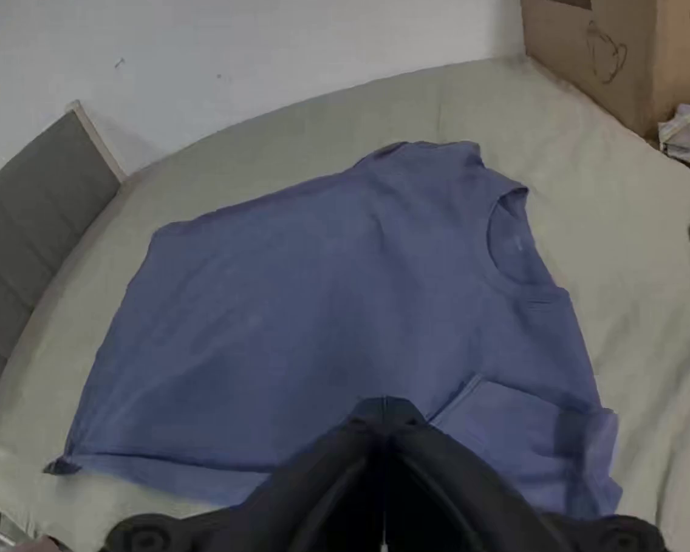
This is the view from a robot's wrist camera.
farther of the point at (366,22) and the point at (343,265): The point at (366,22).
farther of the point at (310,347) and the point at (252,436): The point at (310,347).
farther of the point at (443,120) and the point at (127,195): The point at (127,195).
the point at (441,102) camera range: 665 millimetres.
